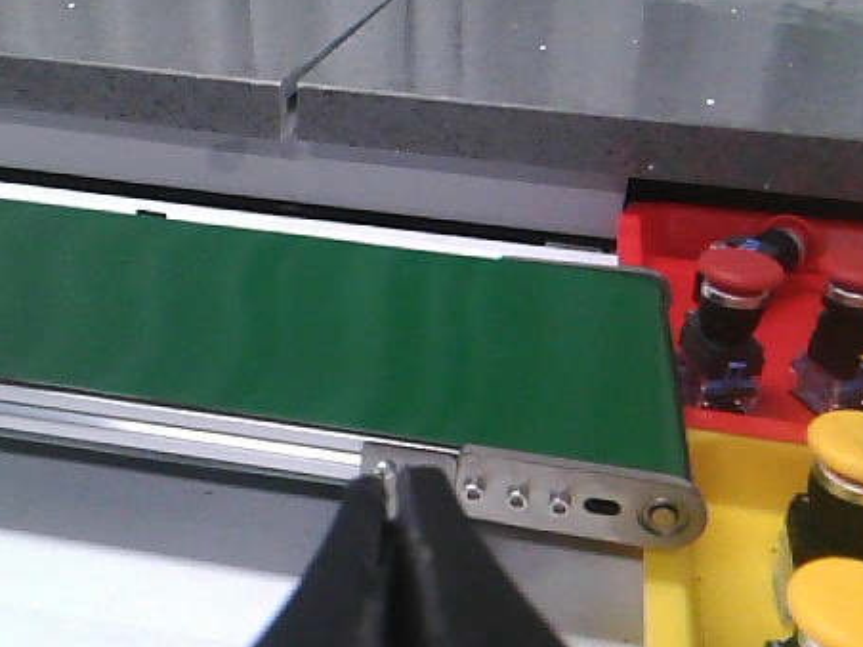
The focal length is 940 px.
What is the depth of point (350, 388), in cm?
34.5
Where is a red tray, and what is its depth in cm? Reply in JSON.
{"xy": [665, 235], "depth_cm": 60.8}
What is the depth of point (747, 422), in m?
0.401
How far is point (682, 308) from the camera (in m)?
0.554
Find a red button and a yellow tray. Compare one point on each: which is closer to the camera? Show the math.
Red button: at (736, 271), depth: about 42.4 cm
Yellow tray: at (711, 615), depth: about 34.6 cm
Depths: 34.6 < 42.4
Closer: yellow tray
